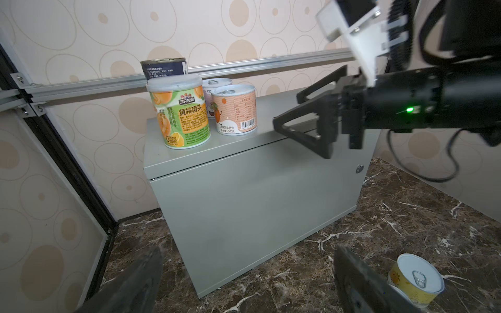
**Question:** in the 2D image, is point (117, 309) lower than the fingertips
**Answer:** yes

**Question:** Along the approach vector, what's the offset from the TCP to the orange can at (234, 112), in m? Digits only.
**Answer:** 0.21

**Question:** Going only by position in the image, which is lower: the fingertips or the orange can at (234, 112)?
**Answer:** the fingertips

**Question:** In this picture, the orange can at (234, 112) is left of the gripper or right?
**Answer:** left

